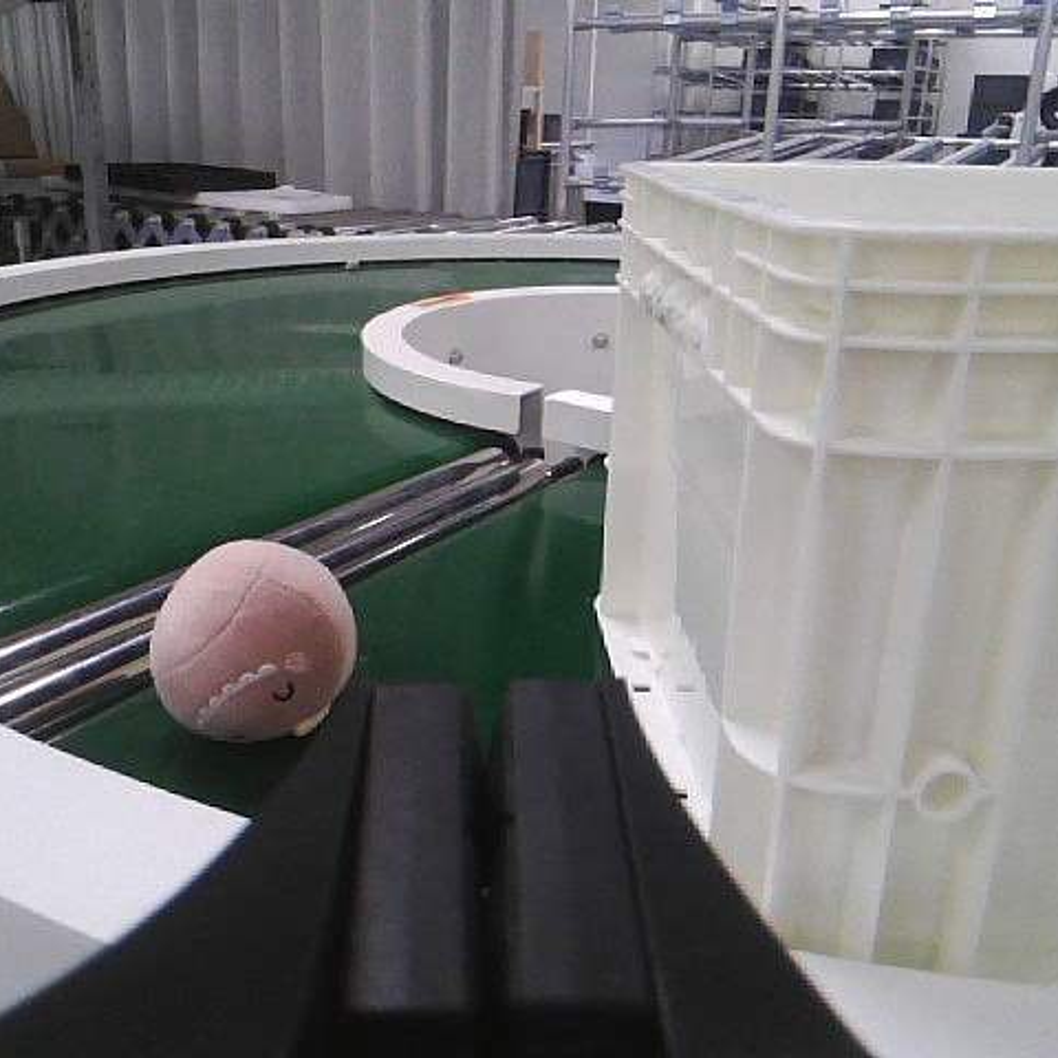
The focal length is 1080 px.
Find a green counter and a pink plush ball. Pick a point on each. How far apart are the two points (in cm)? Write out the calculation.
Green counter: pixel (67, 444), depth ≈ 80.9 cm
Pink plush ball: pixel (256, 642), depth ≈ 42.3 cm
Offset across the image ≈ 23.7 cm
Depth offset = 80.9 − 42.3 = 38.6 cm
Distance = √(offset across the image² + depth offset²) = √(23.7² + 38.6²) = 45.3 cm
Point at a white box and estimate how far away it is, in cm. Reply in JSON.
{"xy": [904, 552], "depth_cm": 26.8}
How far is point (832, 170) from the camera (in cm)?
48.2
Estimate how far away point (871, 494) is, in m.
0.27
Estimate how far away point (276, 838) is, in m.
0.09
